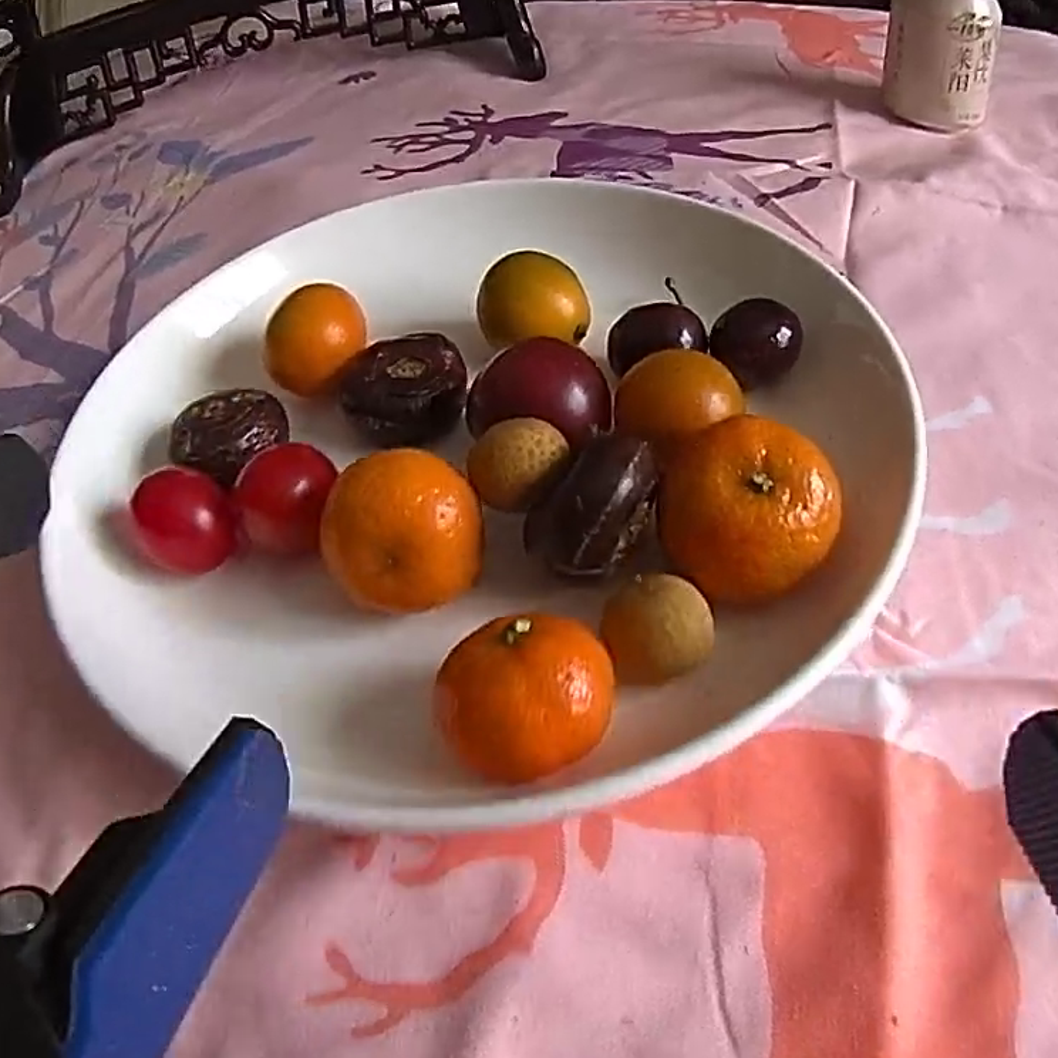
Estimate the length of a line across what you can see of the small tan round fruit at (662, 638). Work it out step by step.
Actual size ~ 2.5 cm
Edge pixels: (635, 576), (679, 676)
Size in the image = sqrt((679 - 635)**2 + (676 - 576)**2) = 109 px
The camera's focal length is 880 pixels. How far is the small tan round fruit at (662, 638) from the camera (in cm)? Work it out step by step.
Distance from the camera = focal length * actual size / size in the image = 880 * 2.5 / 109 = 20.2 cm
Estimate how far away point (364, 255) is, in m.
0.313
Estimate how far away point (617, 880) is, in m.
0.176
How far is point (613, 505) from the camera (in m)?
0.198
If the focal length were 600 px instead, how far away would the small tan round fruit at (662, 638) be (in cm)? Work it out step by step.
Distance from the camera = focal length * actual size / size in the image = 600 * 2.5 / 109 = 13.8 cm
